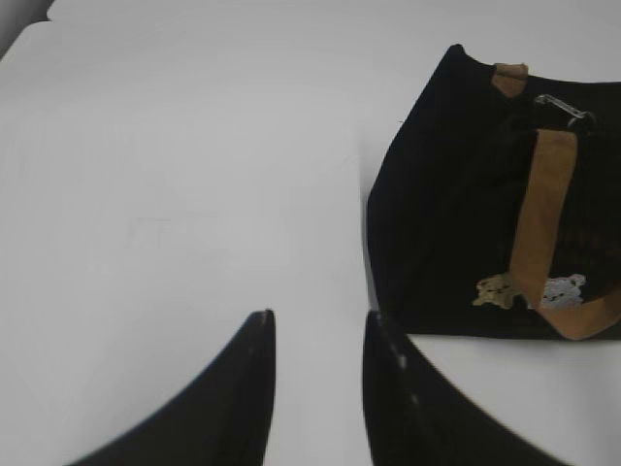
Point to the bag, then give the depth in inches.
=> [456, 213], 13.0 inches
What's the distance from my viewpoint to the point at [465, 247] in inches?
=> around 13.6 inches
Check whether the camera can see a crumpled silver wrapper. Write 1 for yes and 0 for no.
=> 0
